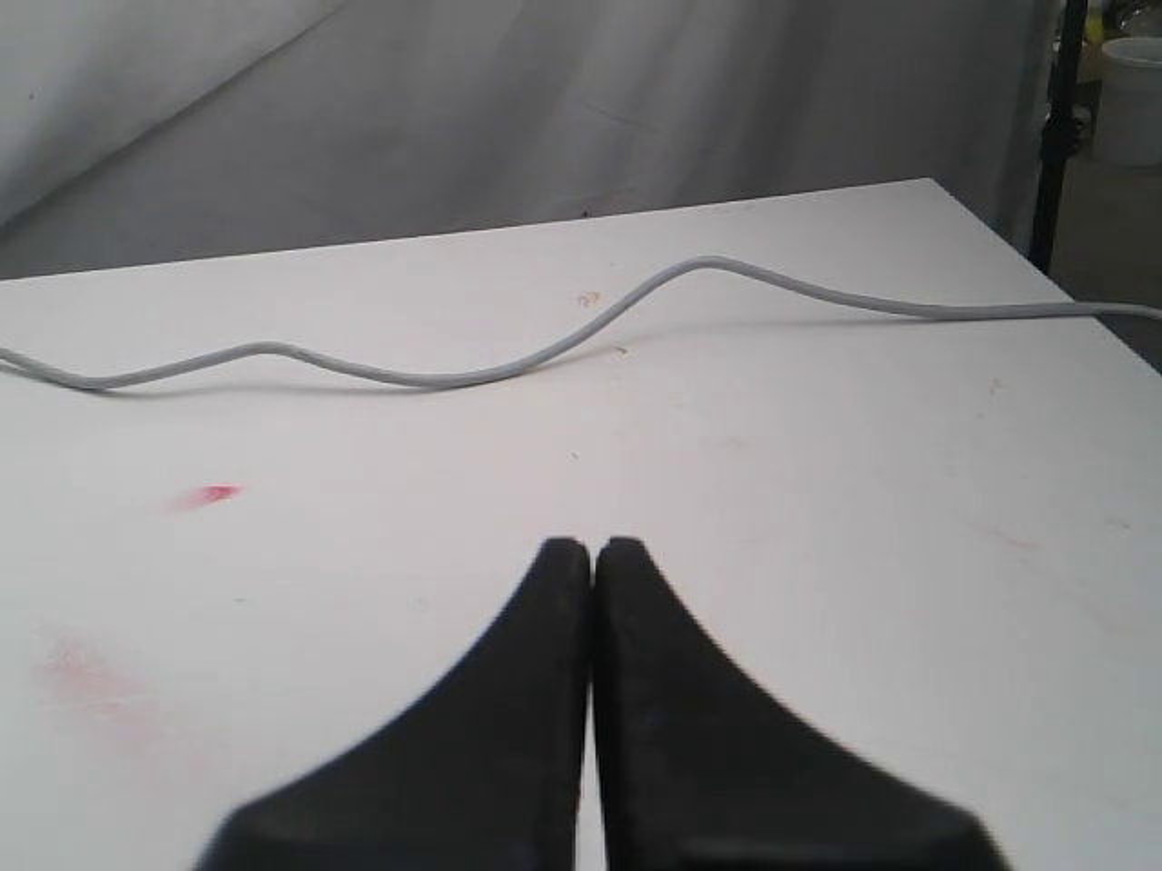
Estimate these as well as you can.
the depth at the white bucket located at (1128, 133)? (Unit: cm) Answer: 266.9 cm
